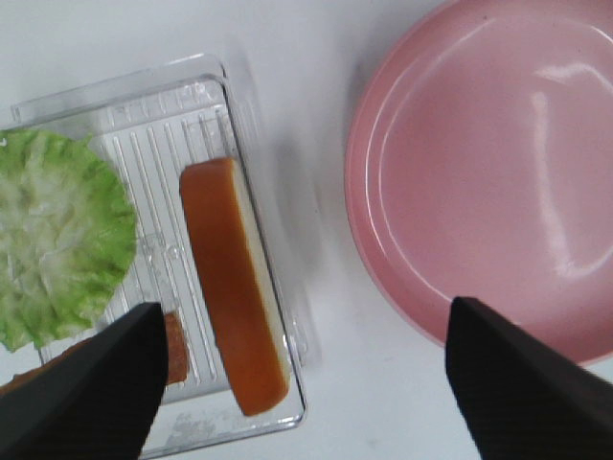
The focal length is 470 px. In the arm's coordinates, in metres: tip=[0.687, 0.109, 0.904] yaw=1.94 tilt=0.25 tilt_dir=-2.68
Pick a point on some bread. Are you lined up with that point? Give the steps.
Bread: at (235, 288)
Spot straight below the gripper: (305, 227)
Gap right in the image: about -0.024 m
Gap up in the image: about 0.000 m
Image right, in the arm's axes = (cos(yaw), sin(yaw)) = (cos(1.94), sin(1.94)) = (-0.361, 0.933)
Image up, in the arm's axes = (-sin(yaw), cos(yaw)) = (-0.933, -0.361)
Move = gap right * image right + gap up * image up = -0.024 * (-0.361, 0.933) + 0.000 * (-0.933, -0.361) = (0.009, -0.022) m
Target = tip + move = (0.687, 0.109) + (0.009, -0.022) = (0.696, 0.087) m
Length of the move = sqrt(0.009^2 + (-0.022)^2) = 0.024 m
Lined up (within 0.02 m)? 0.024 >= 0.02, so no
